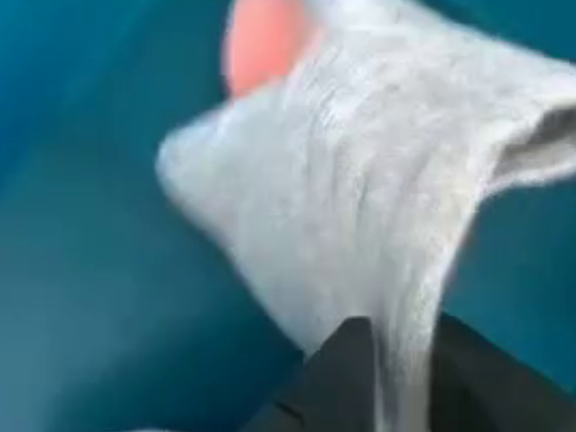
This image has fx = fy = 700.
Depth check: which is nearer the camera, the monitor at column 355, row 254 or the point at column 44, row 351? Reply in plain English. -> I'd need a view that shows the monitor, and this one doesn't.
Is a grey sock in the frame? -> yes
Could you estimate how far the point at column 349, row 33 is from the camera, in cm? Reply in plain English. -> The depth is 13.5 cm.
